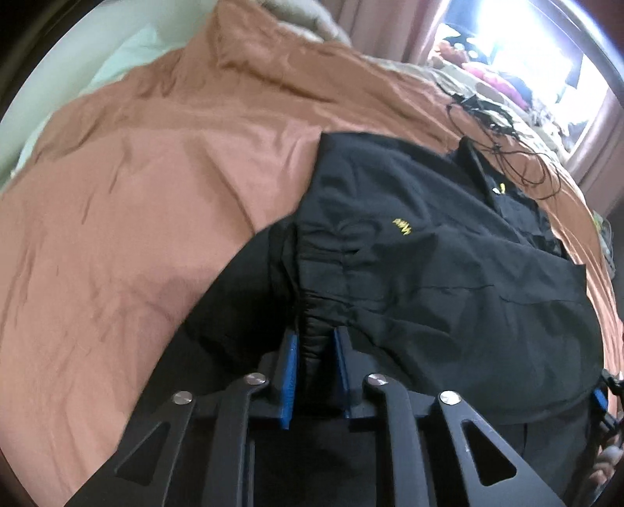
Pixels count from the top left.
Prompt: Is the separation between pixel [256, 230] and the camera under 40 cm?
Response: yes

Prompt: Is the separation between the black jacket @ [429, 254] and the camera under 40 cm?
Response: yes

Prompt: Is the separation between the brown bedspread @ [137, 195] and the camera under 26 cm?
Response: yes

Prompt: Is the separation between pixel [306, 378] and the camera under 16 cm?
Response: yes

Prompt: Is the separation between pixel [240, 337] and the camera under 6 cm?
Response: no

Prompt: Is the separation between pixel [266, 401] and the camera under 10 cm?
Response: yes

